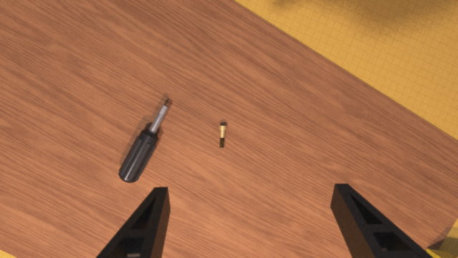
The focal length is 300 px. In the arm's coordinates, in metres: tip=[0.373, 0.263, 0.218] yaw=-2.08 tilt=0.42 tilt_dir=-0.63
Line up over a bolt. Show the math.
Bolt: pixel (222, 135)
Going straight down, the gripper lands at: (220, 134)
Offset right in the picture: about 0.001 m
Offset up in the picture: about -0.002 m
Picture right, in the arm's axes = (cos(yaw), sin(yaw)) = (cos(-2.08), sin(-2.08)) = (-0.487, -0.873)
Picture up, in the arm's axes = (-sin(yaw), cos(yaw)) = (0.873, -0.487)
Move = offset right * picture right + offset up * picture up = 0.001 * (-0.487, -0.873) + (-0.002) * (0.873, -0.487) = (-0.002, 0.000) m
Target = tip + move = (0.373, 0.263) + (-0.002, 0.000) = (0.371, 0.263) m
Length of the move = sqrt((-0.002)^2 + 0.000^2) = 0.002 m
Lined up already (within 0.02 m)? 0.002 < 0.02, so yes
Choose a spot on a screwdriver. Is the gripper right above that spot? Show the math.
Screwdriver: pixel (141, 150)
Going straight down, the gripper lands at: (220, 134)
Offset right in the picture: about -0.080 m
Offset up in the picture: about -0.014 m
Picture right, in the arm's axes = (cos(yaw), sin(yaw)) = (cos(-2.08), sin(-2.08)) = (-0.487, -0.873)
Picture up, in the arm's axes = (-sin(yaw), cos(yaw)) = (0.873, -0.487)
Move = offset right * picture right + offset up * picture up = -0.080 * (-0.487, -0.873) + (-0.014) * (0.873, -0.487) = (0.027, 0.077) m
Target = tip + move = (0.373, 0.263) + (0.027, 0.077) = (0.400, 0.340) m
Length of the move = sqrt(0.027^2 + 0.077^2) = 0.082 m
Lined up (within 0.02 m)? 0.082 >= 0.02, so no
